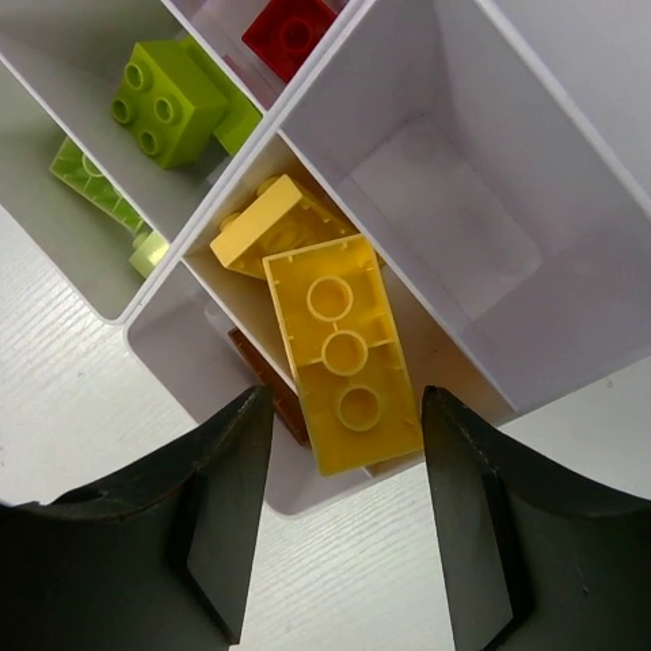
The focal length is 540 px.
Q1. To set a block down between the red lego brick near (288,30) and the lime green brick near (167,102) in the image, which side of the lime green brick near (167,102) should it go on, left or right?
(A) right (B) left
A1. A

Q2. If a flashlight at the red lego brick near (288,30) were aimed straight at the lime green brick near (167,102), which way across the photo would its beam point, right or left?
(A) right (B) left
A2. B

